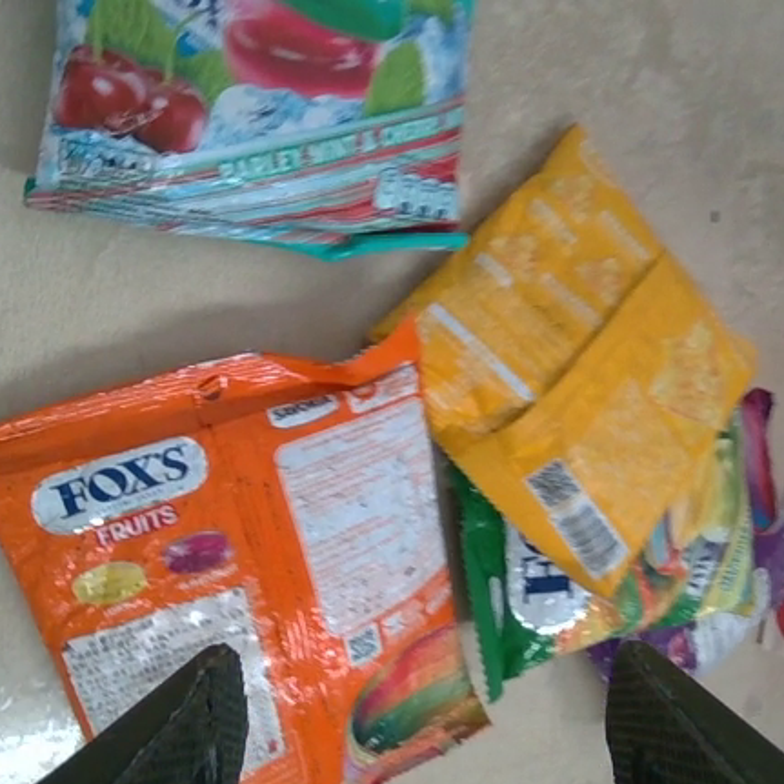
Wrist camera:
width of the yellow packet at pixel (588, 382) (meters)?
0.124 meters
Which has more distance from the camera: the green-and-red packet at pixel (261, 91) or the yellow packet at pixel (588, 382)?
The yellow packet
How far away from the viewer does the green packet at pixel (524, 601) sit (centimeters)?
27.6 centimeters
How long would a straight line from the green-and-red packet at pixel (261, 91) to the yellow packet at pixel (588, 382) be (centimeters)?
14.3 centimeters
